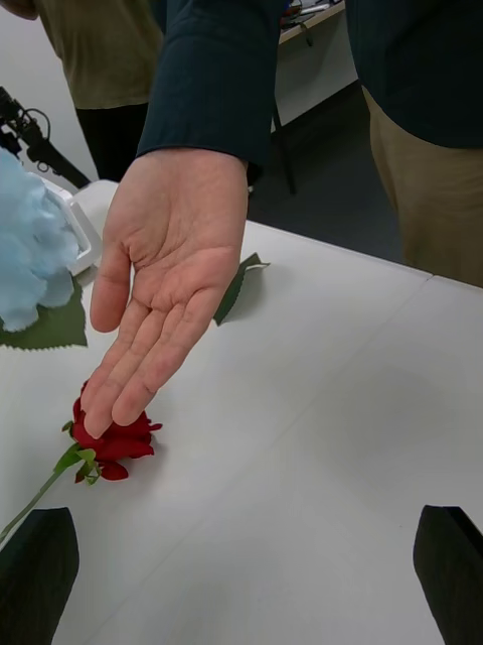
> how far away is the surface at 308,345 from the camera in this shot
Roughly 15.6 inches
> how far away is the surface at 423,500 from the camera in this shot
Roughly 10.5 inches
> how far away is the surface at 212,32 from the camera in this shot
Roughly 8.7 inches
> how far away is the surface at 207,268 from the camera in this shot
Roughly 8.5 inches
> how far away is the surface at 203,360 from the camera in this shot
Roughly 16.8 inches
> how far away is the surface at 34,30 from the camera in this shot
Roughly 70.4 inches
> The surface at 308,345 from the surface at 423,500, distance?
Roughly 6.8 inches
